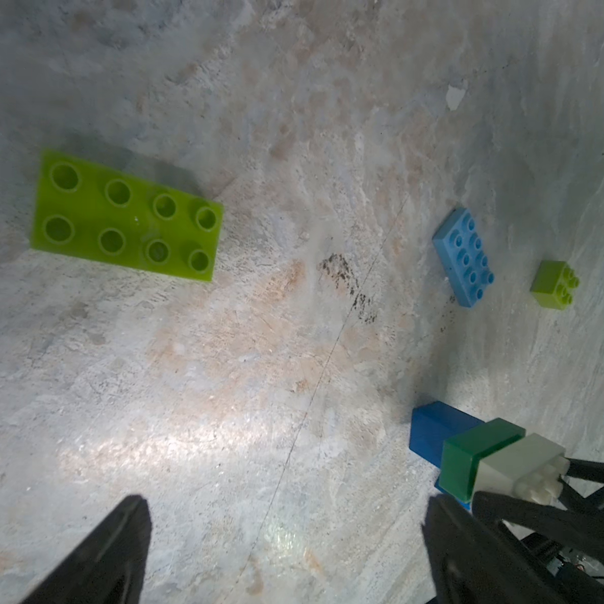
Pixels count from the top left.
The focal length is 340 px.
- Which half of the photo, left or right, would you crop off to keep the lime oblong lego brick near (126, 217)?
= right
- Suppose the small lime brick near (554, 278) gets nudged to the right in the picture; would it end up more centred?
= no
- Would shoving the part-built carrot leftward bring it closer to the middle of the picture?
= yes
- If both were the same real size, which would look bigger in the photo: the lime oblong lego brick near (126, 217) or the part-built carrot?
= the lime oblong lego brick
- Suppose the part-built carrot is to be moved into the lime oblong lego brick near (126, 217)'s column of the photo. Is the needed shift toward the right?
= no
- In a y-up frame laid over the photo, is the y component of the offset vector from the part-built carrot toward the lime oblong lego brick near (126, 217) negative or positive?
= positive
